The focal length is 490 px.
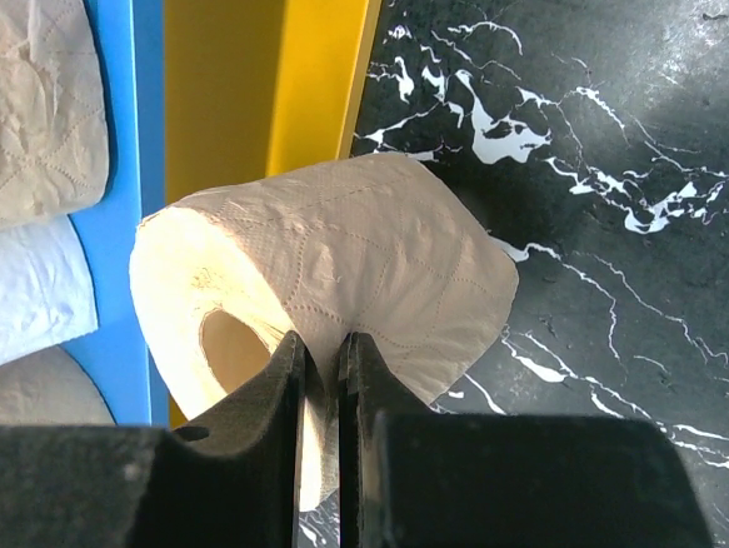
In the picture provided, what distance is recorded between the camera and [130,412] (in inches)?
11.30

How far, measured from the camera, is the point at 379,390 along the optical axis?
0.095 m

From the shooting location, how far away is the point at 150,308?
176 mm

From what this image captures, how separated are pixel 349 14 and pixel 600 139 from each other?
0.147 m

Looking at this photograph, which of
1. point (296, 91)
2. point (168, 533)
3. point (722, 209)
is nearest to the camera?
point (168, 533)

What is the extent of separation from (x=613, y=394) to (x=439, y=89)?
7.32 inches

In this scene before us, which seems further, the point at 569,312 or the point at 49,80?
the point at 569,312

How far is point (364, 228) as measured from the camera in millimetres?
154

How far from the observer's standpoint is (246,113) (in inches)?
12.10

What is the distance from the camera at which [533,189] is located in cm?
25.0

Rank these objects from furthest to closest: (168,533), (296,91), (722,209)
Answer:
(296,91), (722,209), (168,533)

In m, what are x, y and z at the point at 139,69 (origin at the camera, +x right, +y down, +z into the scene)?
(-0.079, -0.072, 0.172)

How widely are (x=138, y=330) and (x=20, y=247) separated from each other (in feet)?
0.212

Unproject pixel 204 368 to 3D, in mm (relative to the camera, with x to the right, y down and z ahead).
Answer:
(-59, 35, 180)

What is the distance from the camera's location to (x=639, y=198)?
223 millimetres

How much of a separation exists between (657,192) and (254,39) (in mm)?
227

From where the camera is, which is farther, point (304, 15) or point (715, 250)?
point (304, 15)

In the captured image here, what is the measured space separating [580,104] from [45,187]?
22.4 cm

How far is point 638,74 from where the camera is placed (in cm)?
20.8

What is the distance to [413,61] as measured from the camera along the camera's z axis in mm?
264

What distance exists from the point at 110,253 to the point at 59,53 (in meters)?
0.097

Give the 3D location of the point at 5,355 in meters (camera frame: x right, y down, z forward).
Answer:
(-0.175, 0.040, 0.233)

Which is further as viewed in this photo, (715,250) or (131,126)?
(715,250)
